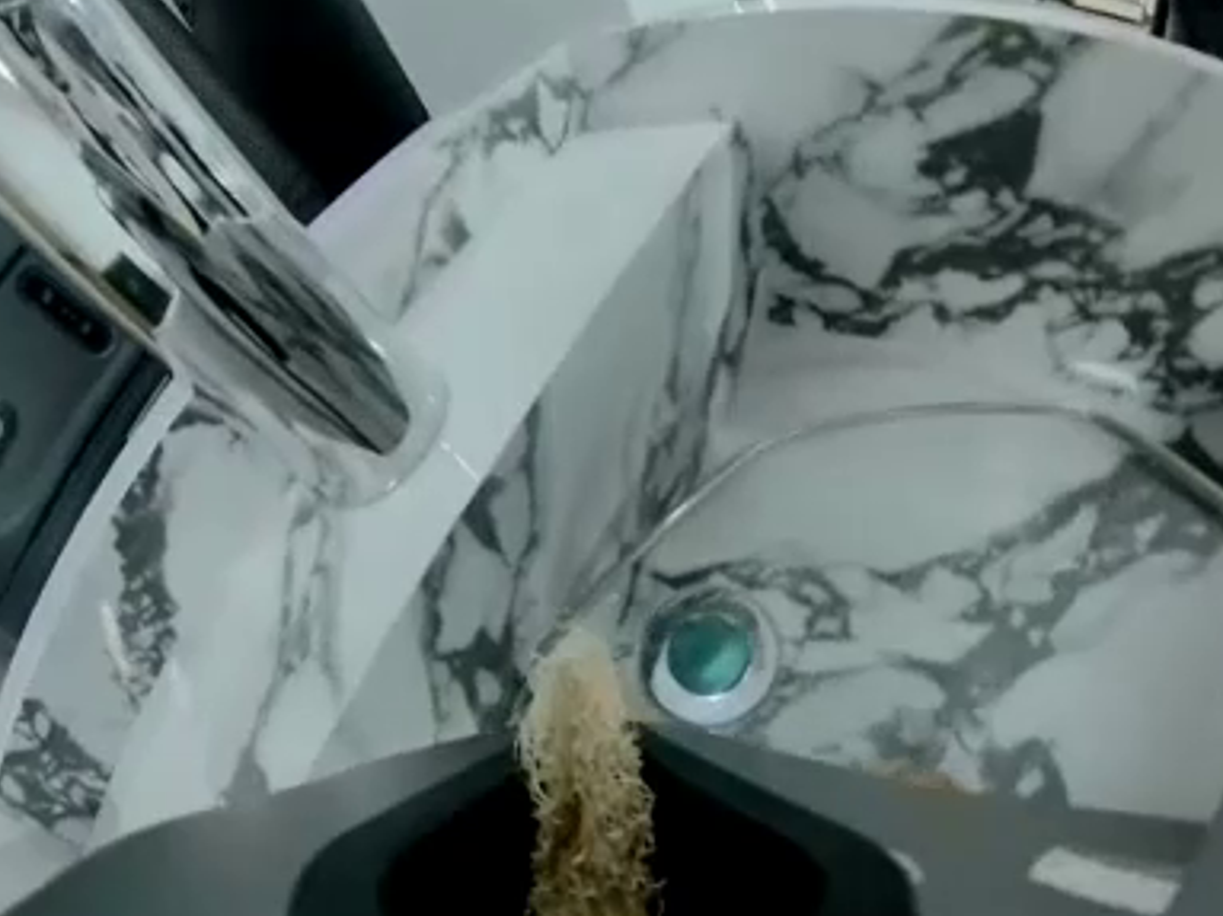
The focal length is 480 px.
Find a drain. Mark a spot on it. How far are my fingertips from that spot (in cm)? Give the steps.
Where the fingertips would meet: at (628, 717), depth: about 11.0 cm
Drain: at (710, 649), depth: about 20.0 cm
Forward = object depth - fingertip depth = 20.0 - 11.0 = 9.0 cm
Right of the fingertips: about 4.2 cm
Down from the fingertips: about 1.3 cm
Distance = sqrt(forward^2 + right^2 + down^2) = sqrt(9.0^2 + 4.2^2 + 1.3^2) = 10.0 cm
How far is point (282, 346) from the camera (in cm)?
9.0
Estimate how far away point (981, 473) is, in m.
0.189
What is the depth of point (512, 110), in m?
0.169
